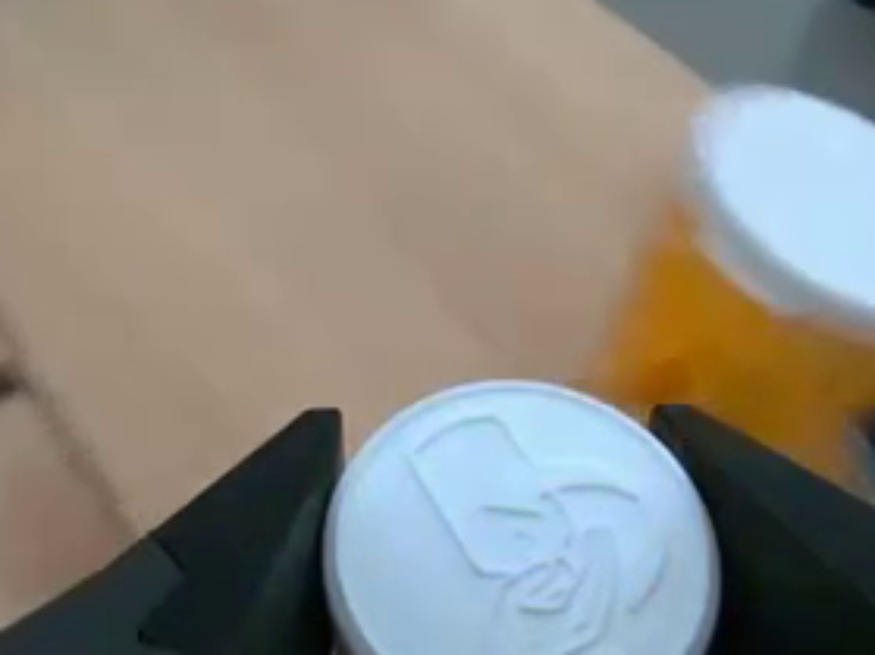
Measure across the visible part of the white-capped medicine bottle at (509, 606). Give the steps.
Real span ≈ 3.1 cm
Endpoints: (327, 606), (719, 606)
Apparent span = 719 − 327 = 392 px
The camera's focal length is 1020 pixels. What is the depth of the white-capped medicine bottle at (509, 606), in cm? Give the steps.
Depth = focal length × real span / apparent span = 1020 × 3.1 / 392 = 8.1 cm
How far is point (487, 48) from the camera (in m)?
0.278
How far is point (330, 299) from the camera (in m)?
0.207
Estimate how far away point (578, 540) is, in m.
0.080
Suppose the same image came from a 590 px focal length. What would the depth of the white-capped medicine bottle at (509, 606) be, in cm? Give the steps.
Depth = focal length × real span / apparent span = 590 × 3.1 / 392 = 4.7 cm
